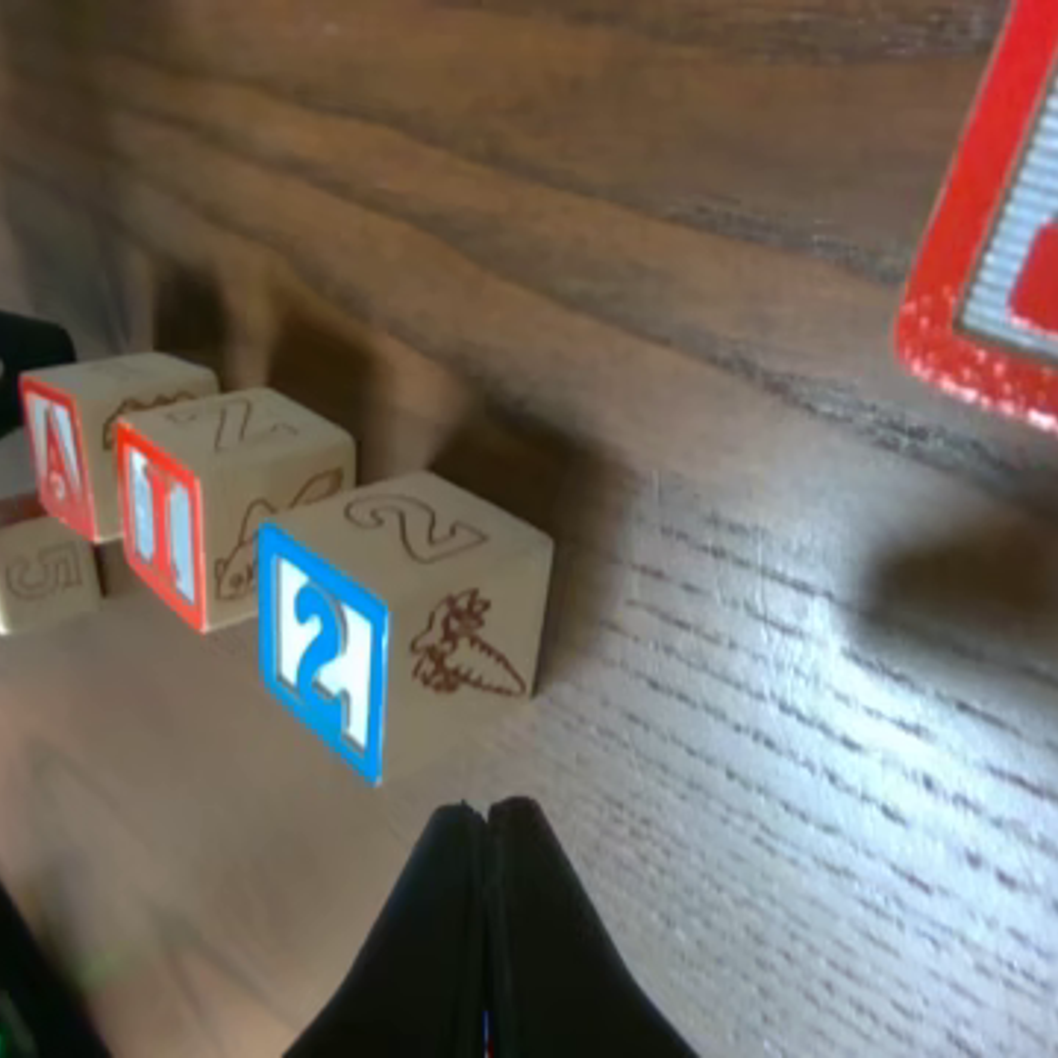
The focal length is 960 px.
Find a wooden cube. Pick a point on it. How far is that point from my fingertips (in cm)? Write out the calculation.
Where the fingertips would meet: at (471, 874), depth ≈ 9.5 cm
Wooden cube: at (80, 395), depth ≈ 17.7 cm
Forward = object depth - fingertip depth = 17.7 - 9.5 = 8.2 cm
Right of the fingertips ≈ -7.3 cm
Down from the fingertips ≈ -5.9 cm
Straight-line distance = √(forward² + right² + down²) = √(8.2² + (-7.3)² + (-5.9)²) = 12.5 cm
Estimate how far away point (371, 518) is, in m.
0.14
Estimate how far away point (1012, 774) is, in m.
0.10
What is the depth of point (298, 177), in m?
0.16
